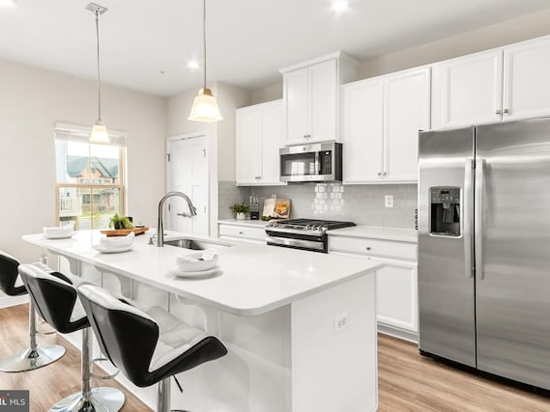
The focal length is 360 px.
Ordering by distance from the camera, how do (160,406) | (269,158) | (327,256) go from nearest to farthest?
(160,406) < (327,256) < (269,158)

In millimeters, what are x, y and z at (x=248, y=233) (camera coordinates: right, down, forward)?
(-312, 323, 4259)

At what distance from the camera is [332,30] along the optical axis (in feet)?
10.5

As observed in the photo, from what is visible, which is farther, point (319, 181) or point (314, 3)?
point (319, 181)

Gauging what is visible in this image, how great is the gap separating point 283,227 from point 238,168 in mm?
1425

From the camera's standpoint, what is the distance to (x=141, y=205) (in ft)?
16.9

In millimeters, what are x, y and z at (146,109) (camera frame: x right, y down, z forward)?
(-1867, -1403, 5174)

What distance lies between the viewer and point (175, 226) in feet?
17.8

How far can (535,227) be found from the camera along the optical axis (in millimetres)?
2244

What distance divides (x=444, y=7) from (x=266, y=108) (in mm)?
2215

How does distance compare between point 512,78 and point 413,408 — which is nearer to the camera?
point 413,408

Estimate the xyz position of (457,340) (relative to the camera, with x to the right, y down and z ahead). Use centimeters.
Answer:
(131, 96, 257)

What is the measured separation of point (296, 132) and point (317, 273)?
267 cm

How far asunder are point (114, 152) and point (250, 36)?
8.80 feet

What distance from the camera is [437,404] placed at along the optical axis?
7.14 ft

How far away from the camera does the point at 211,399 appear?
69.0 inches

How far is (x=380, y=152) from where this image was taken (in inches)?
136

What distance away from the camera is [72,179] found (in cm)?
448

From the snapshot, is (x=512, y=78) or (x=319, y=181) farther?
(x=319, y=181)

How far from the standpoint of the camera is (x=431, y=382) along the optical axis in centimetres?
243

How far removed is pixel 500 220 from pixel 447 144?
63 cm

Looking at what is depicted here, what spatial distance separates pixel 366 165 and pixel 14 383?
10.9ft

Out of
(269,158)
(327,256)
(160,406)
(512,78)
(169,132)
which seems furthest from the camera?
(169,132)
